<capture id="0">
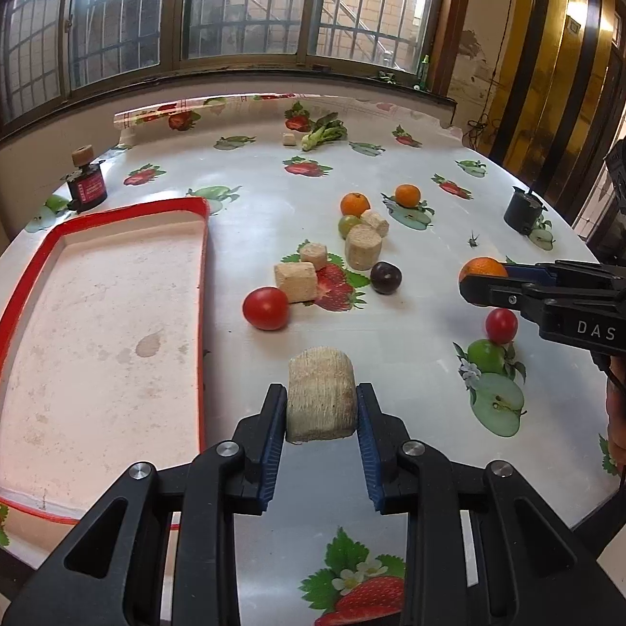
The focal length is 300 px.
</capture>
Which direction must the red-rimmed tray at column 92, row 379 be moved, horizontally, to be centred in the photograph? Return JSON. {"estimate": "right"}
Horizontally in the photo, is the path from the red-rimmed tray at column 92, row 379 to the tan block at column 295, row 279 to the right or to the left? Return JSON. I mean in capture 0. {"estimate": "right"}
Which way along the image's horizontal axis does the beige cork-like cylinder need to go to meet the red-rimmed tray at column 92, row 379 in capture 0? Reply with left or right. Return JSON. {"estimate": "left"}
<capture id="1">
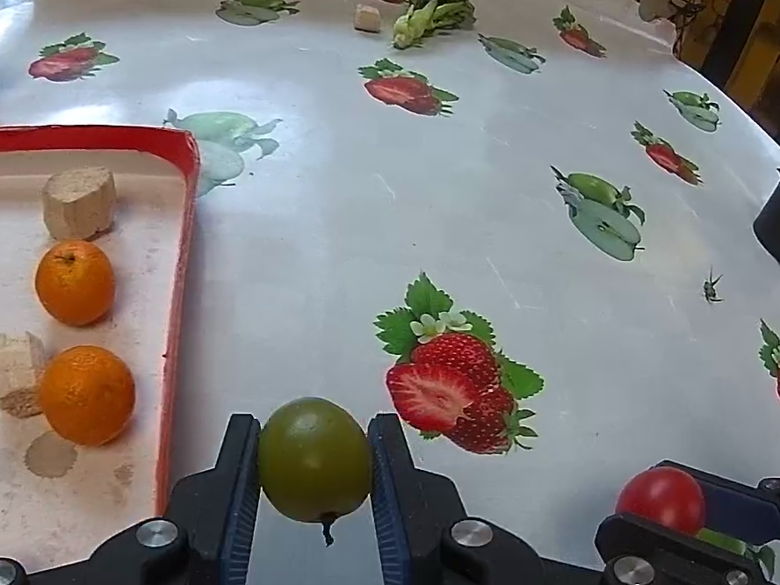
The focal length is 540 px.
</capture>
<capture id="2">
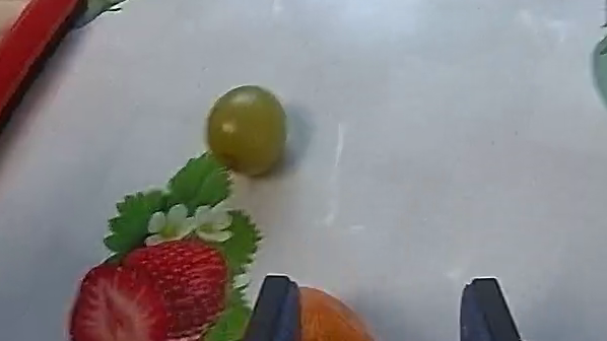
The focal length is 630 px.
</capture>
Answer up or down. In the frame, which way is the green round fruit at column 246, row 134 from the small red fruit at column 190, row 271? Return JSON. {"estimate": "up"}
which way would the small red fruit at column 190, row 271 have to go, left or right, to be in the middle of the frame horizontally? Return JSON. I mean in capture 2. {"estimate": "right"}
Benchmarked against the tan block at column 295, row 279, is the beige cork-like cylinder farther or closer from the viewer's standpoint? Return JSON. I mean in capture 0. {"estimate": "closer"}
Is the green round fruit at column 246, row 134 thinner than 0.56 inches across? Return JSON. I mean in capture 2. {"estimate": false}
